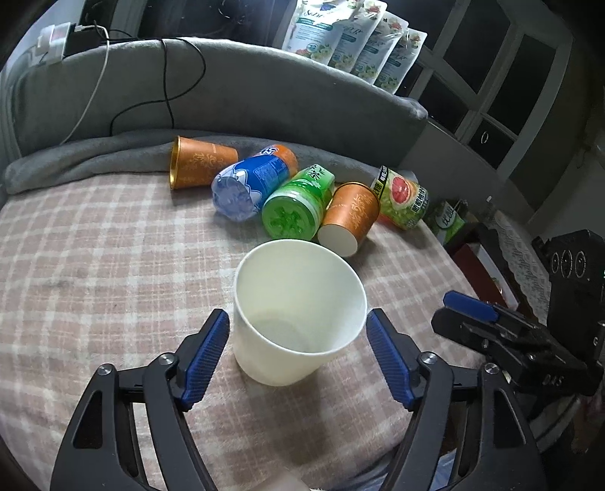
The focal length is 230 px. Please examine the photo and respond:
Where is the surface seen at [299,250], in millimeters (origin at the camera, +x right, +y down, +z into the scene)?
(1, 0, 147)

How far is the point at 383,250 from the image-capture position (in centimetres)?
33.3

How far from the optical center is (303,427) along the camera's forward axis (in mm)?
147

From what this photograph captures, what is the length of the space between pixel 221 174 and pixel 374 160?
35.4cm

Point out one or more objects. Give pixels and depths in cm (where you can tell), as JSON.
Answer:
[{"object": "checked blanket", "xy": [95, 264]}, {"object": "grapefruit-print can", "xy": [405, 200], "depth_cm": 33.6}, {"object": "grey padded backrest", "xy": [265, 94], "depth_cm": 29.2}, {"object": "orange cup", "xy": [200, 162], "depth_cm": 25.0}, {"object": "blue bottle", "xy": [250, 181], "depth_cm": 23.4}, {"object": "white paper cup", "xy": [295, 314], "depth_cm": 17.3}]

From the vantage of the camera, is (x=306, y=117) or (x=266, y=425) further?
(x=306, y=117)

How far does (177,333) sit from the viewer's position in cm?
16.6

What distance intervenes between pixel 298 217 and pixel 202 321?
0.140 metres

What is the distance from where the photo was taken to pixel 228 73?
9.67 inches

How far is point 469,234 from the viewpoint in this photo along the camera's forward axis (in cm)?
71.7

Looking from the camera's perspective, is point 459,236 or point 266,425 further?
point 459,236

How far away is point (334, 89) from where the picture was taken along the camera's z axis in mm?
312

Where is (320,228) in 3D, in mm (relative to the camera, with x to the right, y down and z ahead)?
(25, -26, 268)

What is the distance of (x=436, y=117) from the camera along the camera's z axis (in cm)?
125.0

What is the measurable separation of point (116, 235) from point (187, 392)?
0.730 feet

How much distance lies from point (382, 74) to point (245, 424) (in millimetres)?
660

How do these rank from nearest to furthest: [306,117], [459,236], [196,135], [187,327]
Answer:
[187,327]
[196,135]
[306,117]
[459,236]

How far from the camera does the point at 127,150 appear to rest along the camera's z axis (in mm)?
246
